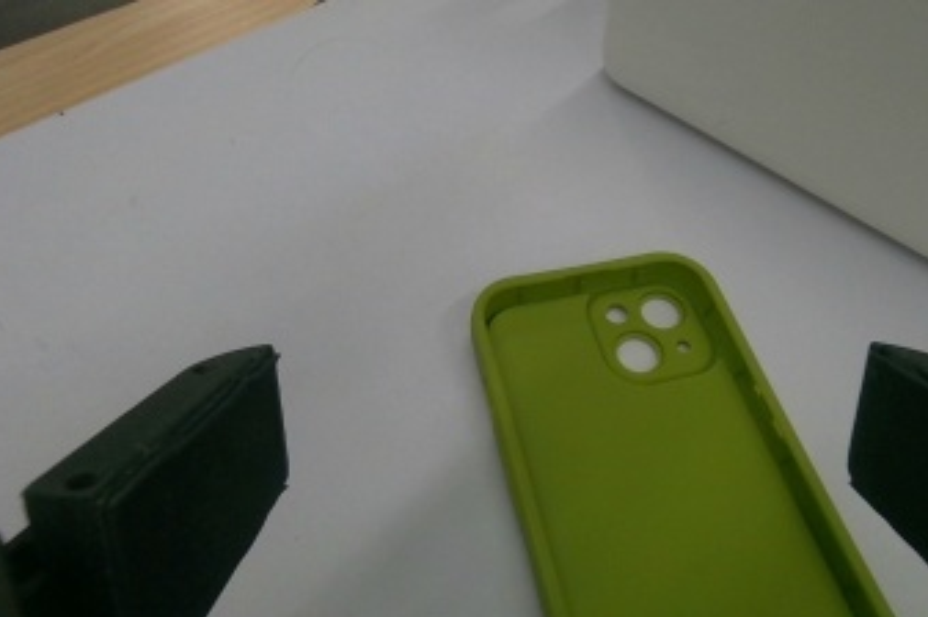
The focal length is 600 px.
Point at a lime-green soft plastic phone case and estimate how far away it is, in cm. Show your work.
Pixel: (700, 566)
Endpoints: (522, 519), (798, 444)
Span in the image = √((798 − 522)² + (519 − 444)²) = 286 px
Physical span ≈ 7.6 cm
Depth = focal length × physical span / span in the image = 600 × 7.6 / 286 = 15.9 cm
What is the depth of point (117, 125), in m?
0.23
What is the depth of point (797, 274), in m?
0.20
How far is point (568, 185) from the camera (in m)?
0.22
